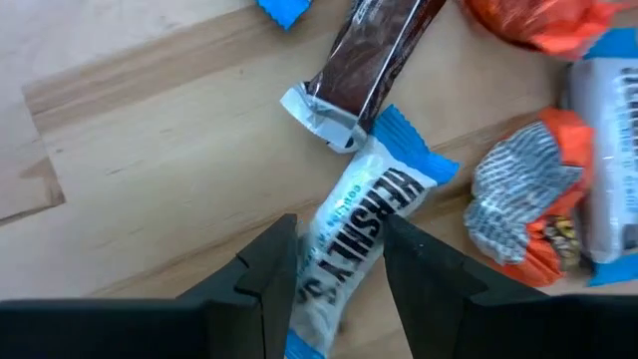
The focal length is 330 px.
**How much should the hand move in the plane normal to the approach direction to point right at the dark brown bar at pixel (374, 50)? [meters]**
right by 0.008 meters / up by 0.057 meters

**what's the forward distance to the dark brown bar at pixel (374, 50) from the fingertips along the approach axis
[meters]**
0.016 meters

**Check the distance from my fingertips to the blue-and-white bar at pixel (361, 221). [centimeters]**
0.8 centimeters

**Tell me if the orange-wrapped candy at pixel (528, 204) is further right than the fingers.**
yes

